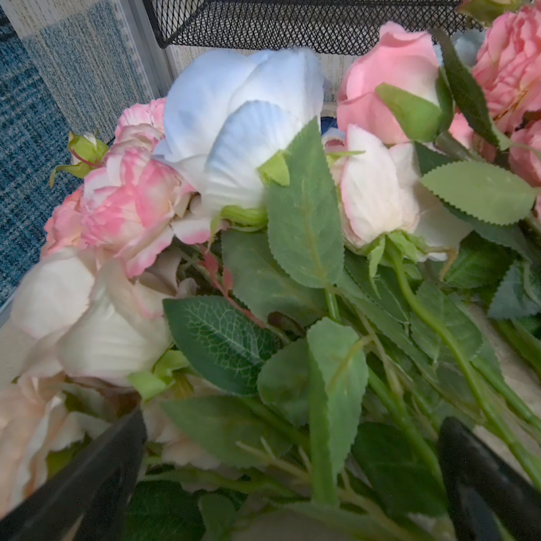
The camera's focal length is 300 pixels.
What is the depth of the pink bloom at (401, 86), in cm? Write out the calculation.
Actual size ≈ 4.9 cm
Edge pixels: (348, 70), (437, 97)
Size in pixels = √((437 - 348)² + (97 - 70)²) = 93 px
Depth = focal length × actual size / size in pixels = 300 × 4.9 / 93 = 15.8 cm
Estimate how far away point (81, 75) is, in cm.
31.4
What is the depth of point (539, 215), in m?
0.14
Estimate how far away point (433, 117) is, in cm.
14.1
